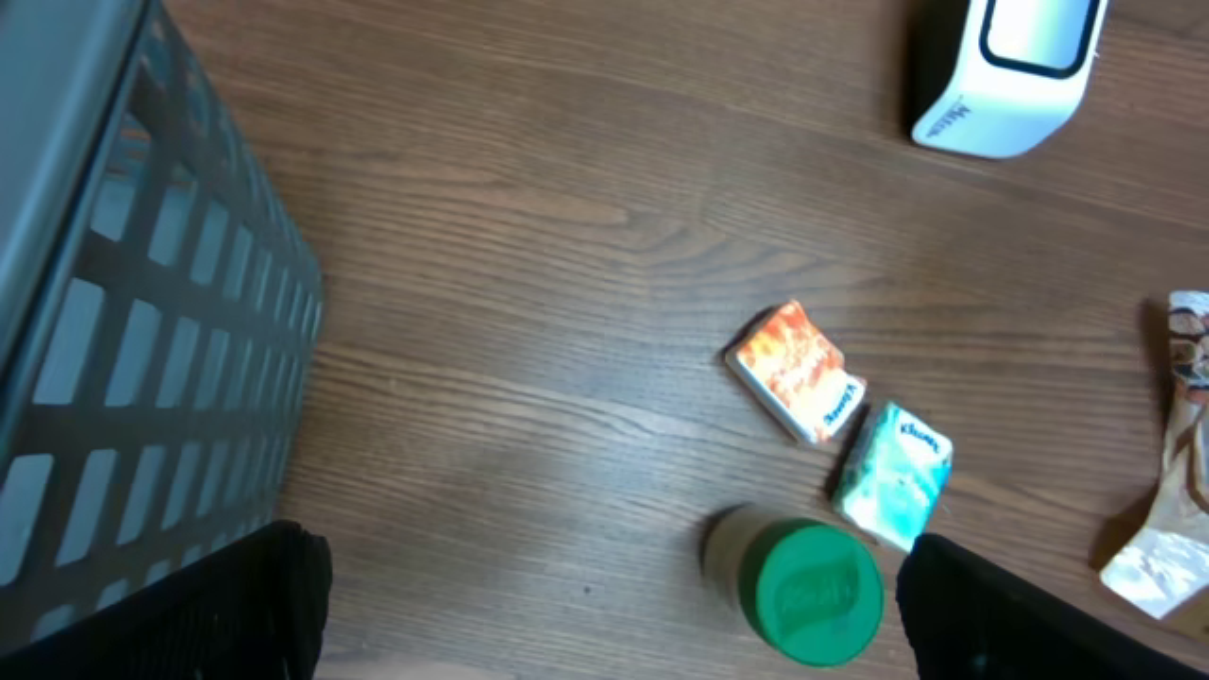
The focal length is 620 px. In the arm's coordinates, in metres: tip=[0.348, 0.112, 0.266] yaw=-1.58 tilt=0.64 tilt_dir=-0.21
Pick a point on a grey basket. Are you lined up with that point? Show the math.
Grey basket: pixel (161, 295)
Going straight down, the gripper lands at: (535, 473)
Gap right in the image ≈ -0.106 m
Gap up in the image ≈ 0.054 m
Image right, in the arm's axes = (cos(yaw), sin(yaw)) = (cos(-1.58), sin(-1.58)) = (-0.009, -1.000)
Image up, in the arm's axes = (-sin(yaw), cos(yaw)) = (1.000, -0.009)
Move = gap right × image right + gap up × image up = -0.106 × (-0.009, -1.000) + 0.054 × (1.000, -0.009) = (0.055, 0.106) m
New position = tip + move = (0.348, 0.112) + (0.055, 0.106) = (0.403, 0.218) m
Length of the move = √(0.055² + 0.106²) = 0.119 m
Lined up (within 0.02 m)? 0.119 ≥ 0.02, so no
